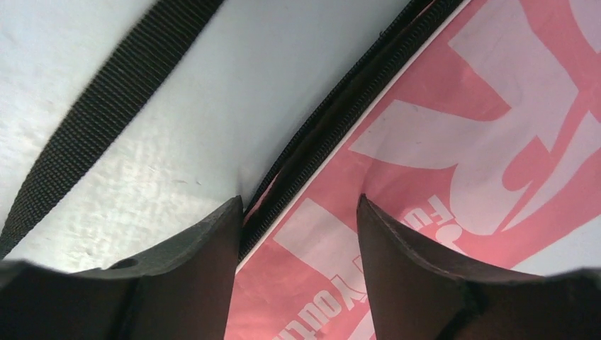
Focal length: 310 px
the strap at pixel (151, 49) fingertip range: 0.090 m
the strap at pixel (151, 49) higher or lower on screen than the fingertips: higher
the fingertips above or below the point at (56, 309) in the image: above
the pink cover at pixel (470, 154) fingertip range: 0.093 m
